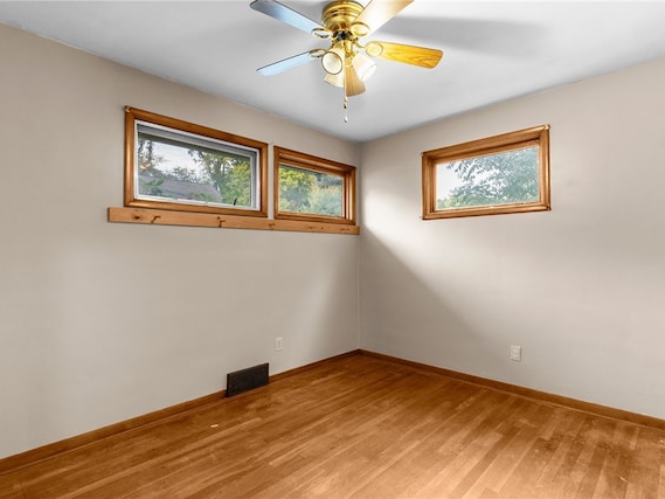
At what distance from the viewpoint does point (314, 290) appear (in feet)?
12.3

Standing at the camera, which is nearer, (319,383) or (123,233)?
(123,233)

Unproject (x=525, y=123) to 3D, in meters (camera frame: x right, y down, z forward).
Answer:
(1.61, -1.05, 2.94)

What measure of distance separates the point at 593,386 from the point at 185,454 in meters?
2.84

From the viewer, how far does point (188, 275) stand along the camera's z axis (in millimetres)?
2828

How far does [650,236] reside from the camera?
2.35 m

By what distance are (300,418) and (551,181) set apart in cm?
266

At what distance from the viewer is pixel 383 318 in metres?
4.00

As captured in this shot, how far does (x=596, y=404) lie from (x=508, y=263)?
3.94ft

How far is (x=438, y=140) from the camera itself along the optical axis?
353 cm

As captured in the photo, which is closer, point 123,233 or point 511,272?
point 123,233

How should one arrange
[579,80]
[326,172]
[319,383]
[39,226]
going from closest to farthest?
[39,226], [579,80], [319,383], [326,172]

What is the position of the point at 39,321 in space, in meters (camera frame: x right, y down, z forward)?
(-1.71, 0.42, 2.18)

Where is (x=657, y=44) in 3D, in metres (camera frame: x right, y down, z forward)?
(2.04, -1.28, 2.17)

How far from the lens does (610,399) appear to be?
2.50 meters

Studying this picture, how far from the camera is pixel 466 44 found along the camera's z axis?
7.29 ft

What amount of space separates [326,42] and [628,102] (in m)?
2.13

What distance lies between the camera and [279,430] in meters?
2.45

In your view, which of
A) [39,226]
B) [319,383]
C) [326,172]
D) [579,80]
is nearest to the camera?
[39,226]

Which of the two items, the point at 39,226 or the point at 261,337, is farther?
the point at 261,337

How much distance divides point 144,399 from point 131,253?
3.37 ft

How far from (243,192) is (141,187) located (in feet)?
2.77

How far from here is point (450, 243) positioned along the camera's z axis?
342cm
